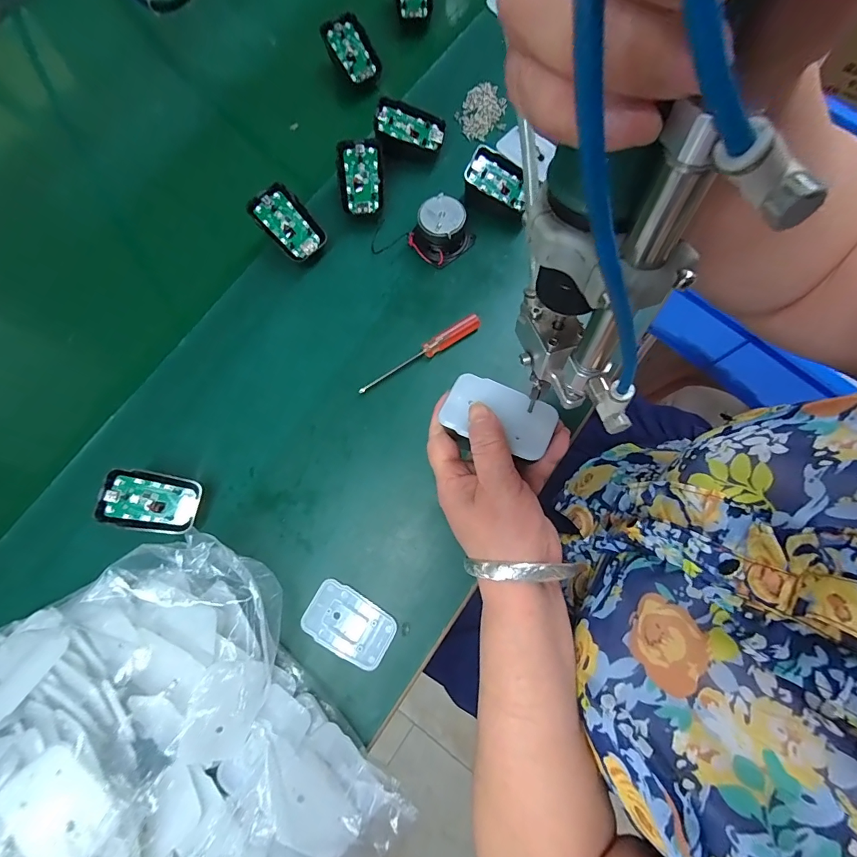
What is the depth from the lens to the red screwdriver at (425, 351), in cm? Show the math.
Edges: (358, 393), (479, 319)
True span across the line of sight ≈ 12.9 cm
Span in pixels = √((479 − 358)² + (393 − 319)²) = 142 px
Focal length ≈ 420 px
Depth = focal length × true span / span in pixels = 420 × 12.9 / 142 = 38.2 cm
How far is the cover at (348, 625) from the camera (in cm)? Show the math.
Edges: (311, 601), (388, 648)
True span across the line of sight ≈ 7.1 cm
Span in pixels = √((388 − 311)² + (648 − 601)²) = 90 px
Depth = focal length × true span / span in pixels = 420 × 7.1 / 90 = 33.1 cm
